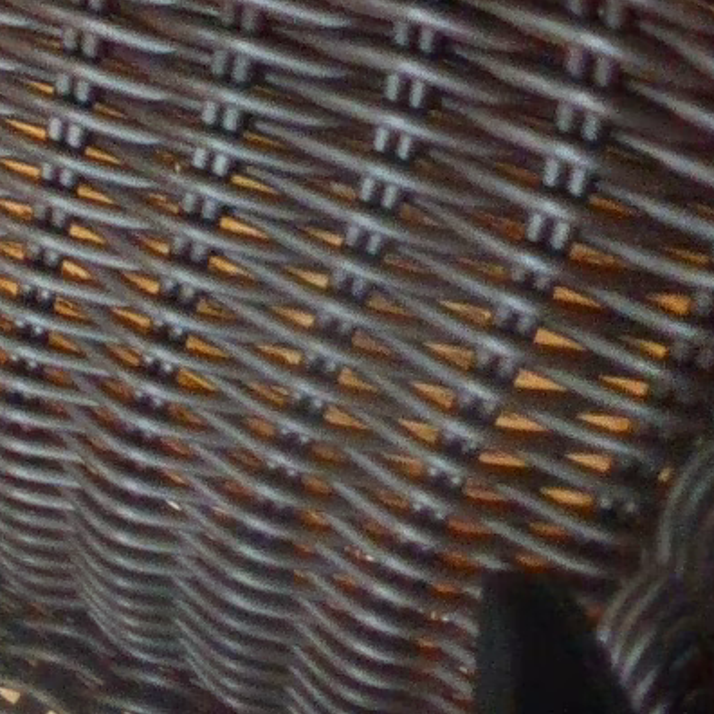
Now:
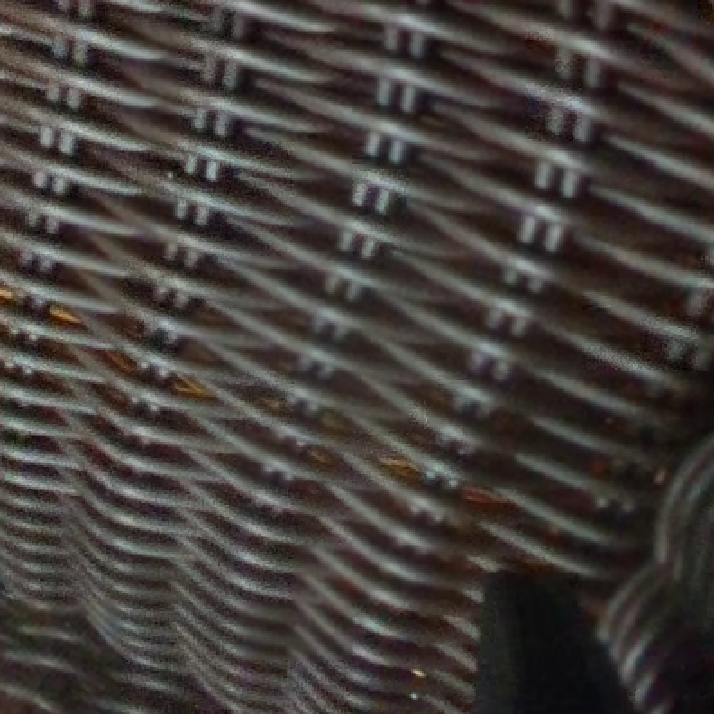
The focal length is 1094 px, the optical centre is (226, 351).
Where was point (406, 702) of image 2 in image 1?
on the gripper
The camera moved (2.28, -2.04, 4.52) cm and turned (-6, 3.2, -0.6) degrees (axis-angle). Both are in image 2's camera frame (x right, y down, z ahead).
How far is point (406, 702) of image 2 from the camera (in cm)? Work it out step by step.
In image 1: it moves with the camera, so can't triangulate
Estimated depth: about 9.4 cm
